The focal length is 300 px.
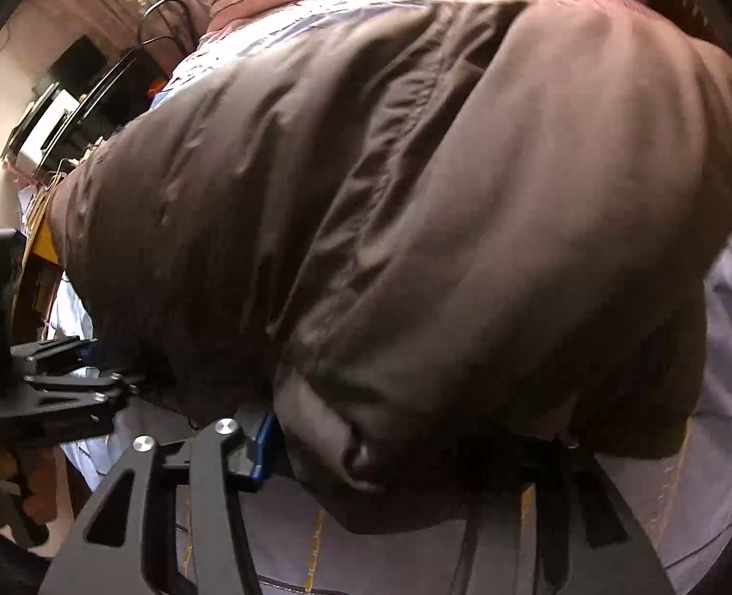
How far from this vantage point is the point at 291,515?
0.572 ft

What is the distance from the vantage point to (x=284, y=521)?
0.570 feet

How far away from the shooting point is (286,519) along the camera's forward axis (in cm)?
17.4

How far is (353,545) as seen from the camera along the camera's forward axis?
0.541ft
